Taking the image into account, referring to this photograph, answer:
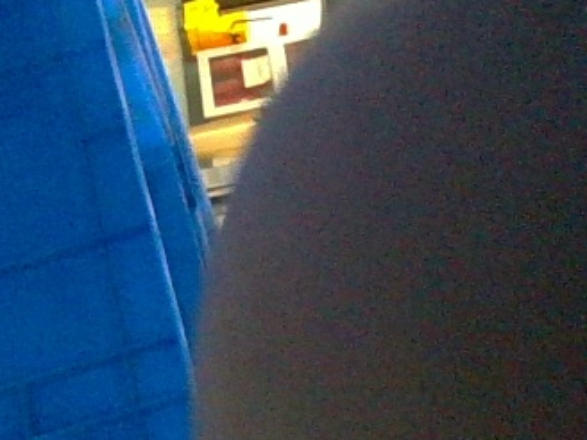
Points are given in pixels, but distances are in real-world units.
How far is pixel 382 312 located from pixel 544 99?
0.02 meters

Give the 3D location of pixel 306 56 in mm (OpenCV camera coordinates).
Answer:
(1, -15, 68)

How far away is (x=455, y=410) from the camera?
49 mm

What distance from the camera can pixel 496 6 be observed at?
55mm

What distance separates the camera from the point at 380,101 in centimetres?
5.8

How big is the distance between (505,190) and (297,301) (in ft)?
0.06

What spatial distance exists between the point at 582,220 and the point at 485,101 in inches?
0.44

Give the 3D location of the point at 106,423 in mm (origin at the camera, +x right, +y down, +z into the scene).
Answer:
(-78, 84, 292)

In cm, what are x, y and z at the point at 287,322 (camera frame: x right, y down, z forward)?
(-0.1, 0.8, 5.9)

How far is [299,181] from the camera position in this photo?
0.202 feet

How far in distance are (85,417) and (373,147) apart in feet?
0.88

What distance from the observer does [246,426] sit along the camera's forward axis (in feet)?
0.20

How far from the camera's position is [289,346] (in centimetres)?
5.9

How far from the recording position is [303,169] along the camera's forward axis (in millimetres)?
62

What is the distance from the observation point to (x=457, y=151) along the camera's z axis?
0.174 ft

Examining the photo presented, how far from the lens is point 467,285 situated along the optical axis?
5.0 centimetres
